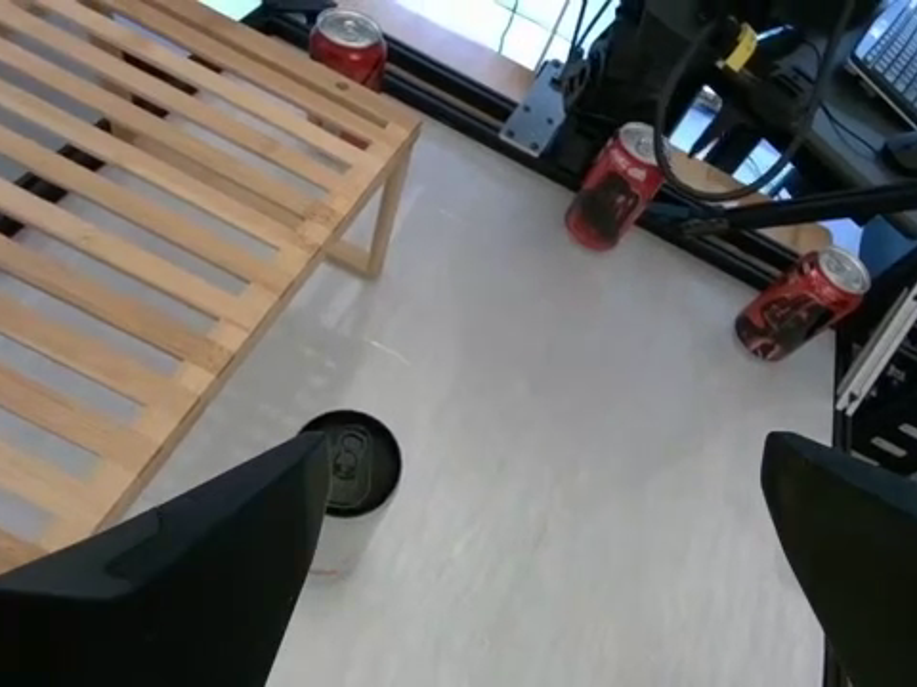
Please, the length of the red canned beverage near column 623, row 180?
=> 123 millimeters.
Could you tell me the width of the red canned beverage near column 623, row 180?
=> 64 millimeters.
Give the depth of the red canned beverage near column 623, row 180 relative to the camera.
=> 570 millimeters.
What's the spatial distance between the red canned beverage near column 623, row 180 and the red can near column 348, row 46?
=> 266 millimeters.
